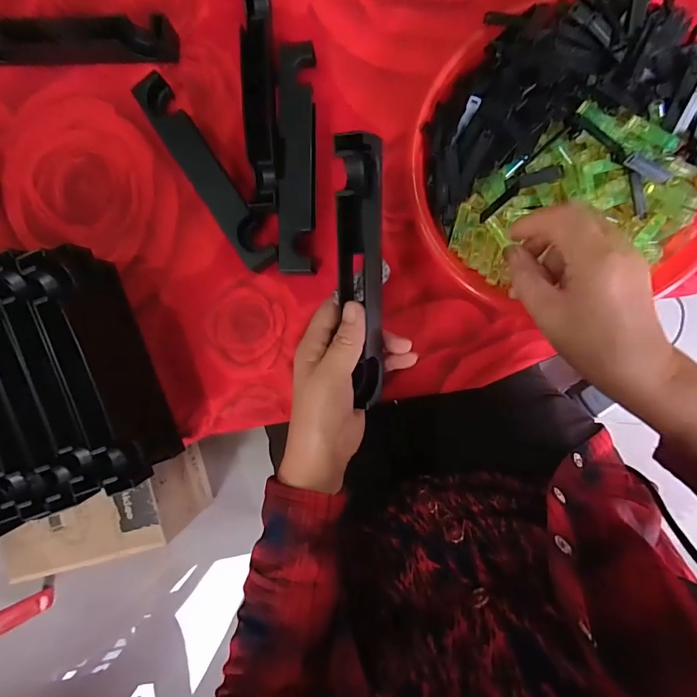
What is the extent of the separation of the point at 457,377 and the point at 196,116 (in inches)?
13.71

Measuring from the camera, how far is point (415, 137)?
34.1cm

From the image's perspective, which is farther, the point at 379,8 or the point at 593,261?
the point at 379,8

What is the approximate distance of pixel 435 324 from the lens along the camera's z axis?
0.37 metres

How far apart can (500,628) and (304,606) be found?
0.14 meters

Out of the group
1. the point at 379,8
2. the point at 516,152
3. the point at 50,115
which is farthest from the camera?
the point at 50,115

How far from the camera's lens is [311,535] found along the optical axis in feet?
0.99

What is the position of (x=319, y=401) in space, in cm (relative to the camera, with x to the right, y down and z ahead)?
(-2.1, 3.8, 29.1)

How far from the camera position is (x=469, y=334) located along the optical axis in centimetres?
36.9

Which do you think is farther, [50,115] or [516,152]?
[50,115]

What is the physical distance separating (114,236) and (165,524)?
546 mm

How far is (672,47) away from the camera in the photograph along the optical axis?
0.979 feet

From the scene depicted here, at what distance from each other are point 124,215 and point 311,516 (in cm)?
32.6

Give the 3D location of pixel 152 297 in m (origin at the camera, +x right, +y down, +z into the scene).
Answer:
(-0.189, -0.049, 0.397)

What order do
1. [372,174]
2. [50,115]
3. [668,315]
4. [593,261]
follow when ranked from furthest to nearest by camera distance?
1. [668,315]
2. [50,115]
3. [372,174]
4. [593,261]

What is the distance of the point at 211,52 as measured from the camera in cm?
39.0

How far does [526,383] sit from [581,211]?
19.9 cm

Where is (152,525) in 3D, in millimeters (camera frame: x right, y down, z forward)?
(-339, 306, 712)

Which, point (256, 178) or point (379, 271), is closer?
point (379, 271)

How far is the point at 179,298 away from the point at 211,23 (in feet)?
0.86

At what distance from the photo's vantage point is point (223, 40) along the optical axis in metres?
0.39

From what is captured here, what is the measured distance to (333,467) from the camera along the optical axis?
304 mm

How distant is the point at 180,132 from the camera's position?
37.6 cm
